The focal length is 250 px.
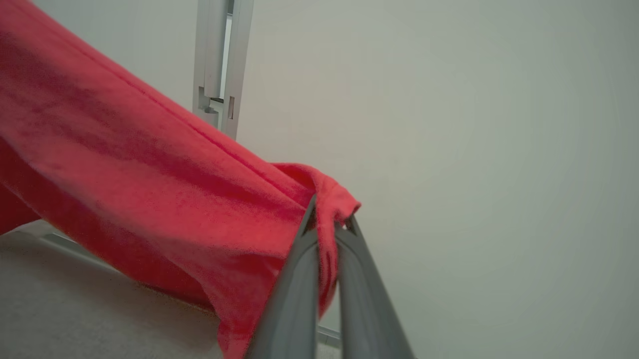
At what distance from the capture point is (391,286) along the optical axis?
0.472 meters

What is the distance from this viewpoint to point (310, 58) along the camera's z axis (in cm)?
35.1

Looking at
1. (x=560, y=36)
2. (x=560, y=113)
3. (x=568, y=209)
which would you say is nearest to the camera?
(x=560, y=36)

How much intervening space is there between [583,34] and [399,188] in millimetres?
317

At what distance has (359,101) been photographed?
1.194 ft

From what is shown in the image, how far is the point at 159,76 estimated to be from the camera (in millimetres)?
381

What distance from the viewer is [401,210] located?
1.364 feet

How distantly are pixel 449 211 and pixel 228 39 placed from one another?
0.436 meters

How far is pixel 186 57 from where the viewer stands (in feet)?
1.210

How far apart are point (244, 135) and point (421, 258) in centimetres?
37.5

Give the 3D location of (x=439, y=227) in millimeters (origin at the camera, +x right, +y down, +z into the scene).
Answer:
(204, 83, 419)

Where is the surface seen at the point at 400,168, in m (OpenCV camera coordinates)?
(0.129, -0.016, 0.391)

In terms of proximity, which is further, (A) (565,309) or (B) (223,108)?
(A) (565,309)

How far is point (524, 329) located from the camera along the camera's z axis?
474 mm

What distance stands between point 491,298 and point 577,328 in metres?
0.203

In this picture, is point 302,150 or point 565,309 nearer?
point 302,150

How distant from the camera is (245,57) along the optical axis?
1.180 ft

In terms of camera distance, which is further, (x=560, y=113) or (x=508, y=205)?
(x=508, y=205)

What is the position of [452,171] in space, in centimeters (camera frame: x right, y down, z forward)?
(20.8, -1.1, 38.4)

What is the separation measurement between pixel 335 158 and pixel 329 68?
0.134 meters

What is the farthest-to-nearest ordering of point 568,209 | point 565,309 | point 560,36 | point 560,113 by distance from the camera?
point 565,309 > point 568,209 > point 560,113 > point 560,36

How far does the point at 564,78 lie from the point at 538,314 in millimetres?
433

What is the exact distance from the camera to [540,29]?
30.7cm
